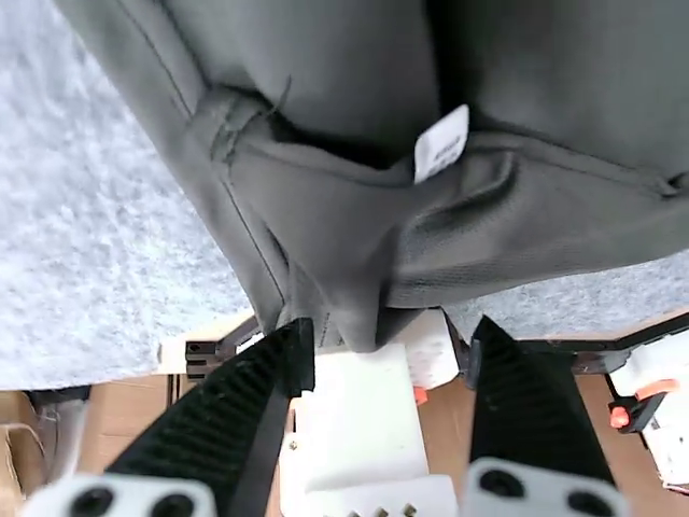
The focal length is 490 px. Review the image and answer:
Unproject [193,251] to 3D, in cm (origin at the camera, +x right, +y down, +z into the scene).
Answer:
(-4.8, -0.1, 16.9)

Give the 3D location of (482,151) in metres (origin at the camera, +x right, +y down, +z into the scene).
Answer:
(0.040, -0.027, 0.129)

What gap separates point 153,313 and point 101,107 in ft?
0.34

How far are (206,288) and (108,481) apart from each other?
11.7 centimetres

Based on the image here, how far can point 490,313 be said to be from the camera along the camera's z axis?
0.762 feet

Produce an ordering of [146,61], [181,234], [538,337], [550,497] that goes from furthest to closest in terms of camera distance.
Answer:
[538,337], [181,234], [146,61], [550,497]

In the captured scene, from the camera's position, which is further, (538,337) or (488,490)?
(538,337)

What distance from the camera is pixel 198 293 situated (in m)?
0.19

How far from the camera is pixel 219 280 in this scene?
18.4cm

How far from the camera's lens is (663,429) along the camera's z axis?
0.32 m

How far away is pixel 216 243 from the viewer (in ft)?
0.50

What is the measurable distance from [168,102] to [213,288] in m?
0.09

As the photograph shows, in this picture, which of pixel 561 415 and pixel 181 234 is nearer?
pixel 561 415

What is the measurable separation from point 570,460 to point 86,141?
13.0 centimetres

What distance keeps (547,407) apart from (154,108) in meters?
0.11

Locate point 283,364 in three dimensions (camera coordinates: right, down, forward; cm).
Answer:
(-1.1, 2.6, 11.5)

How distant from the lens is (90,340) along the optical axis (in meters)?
0.21

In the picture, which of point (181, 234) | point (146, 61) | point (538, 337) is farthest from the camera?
point (538, 337)

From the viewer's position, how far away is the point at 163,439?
88 millimetres

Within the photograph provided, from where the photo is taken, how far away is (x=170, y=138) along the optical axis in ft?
0.40

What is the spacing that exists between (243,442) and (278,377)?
0.02 m

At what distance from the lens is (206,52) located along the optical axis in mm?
106

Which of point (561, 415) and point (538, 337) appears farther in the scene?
point (538, 337)
